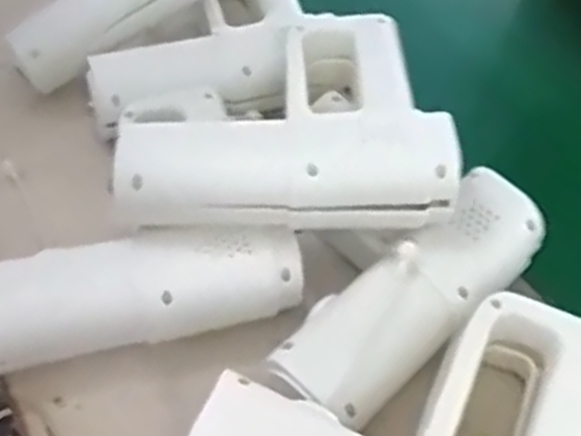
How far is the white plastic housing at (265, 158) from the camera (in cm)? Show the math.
Opposite edges: (115, 140), (459, 140)
Physical size ≈ 23.8 cm
Apparent size = 459 − 115 = 344 px
Focal length ≈ 800 px
Distance = focal length × physical size / apparent size = 800 × 23.8 / 344 = 55.3 cm
